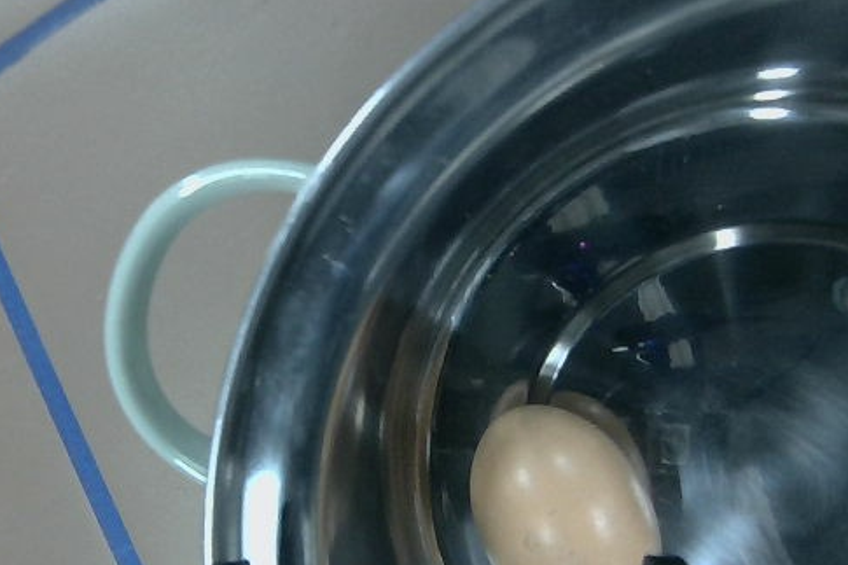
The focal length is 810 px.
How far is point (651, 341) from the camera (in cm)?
23.0
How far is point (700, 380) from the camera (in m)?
0.232
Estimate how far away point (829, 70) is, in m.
0.169
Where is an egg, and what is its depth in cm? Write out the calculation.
Pixel: (563, 520)
Edge pixels: (470, 489), (658, 550)
Size in the image = sqrt((658 - 470)**2 + (550 - 489)**2) = 198 px
Physical size ~ 5.6 cm
Distance from the camera = focal length * physical size / size in the image = 810 * 5.6 / 198 = 22.9 cm
